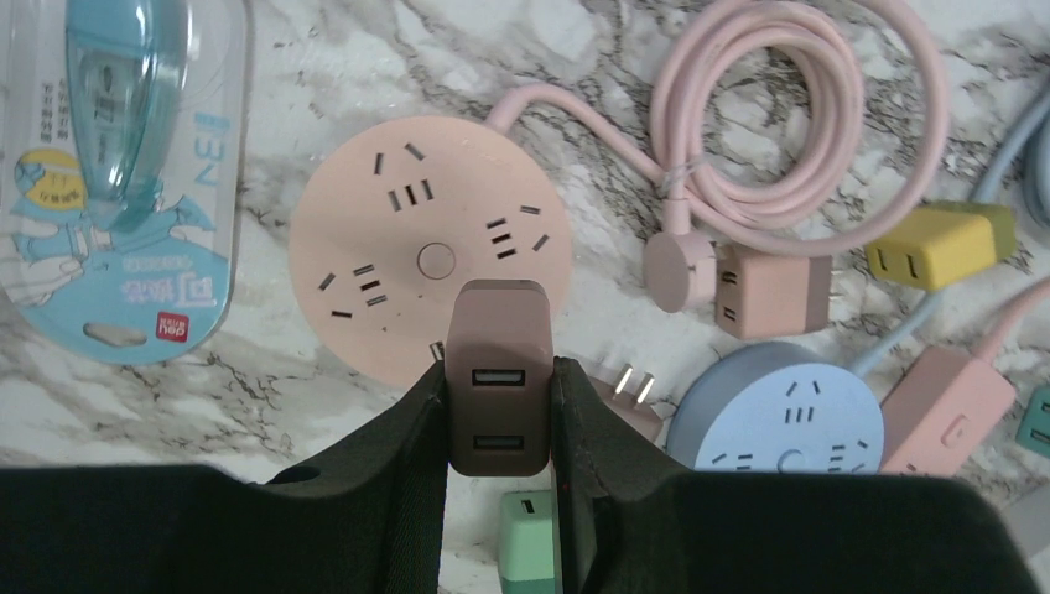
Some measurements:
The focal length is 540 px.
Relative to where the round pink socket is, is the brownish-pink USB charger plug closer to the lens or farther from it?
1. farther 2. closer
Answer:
2
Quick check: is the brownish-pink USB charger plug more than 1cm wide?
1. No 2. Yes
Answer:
2
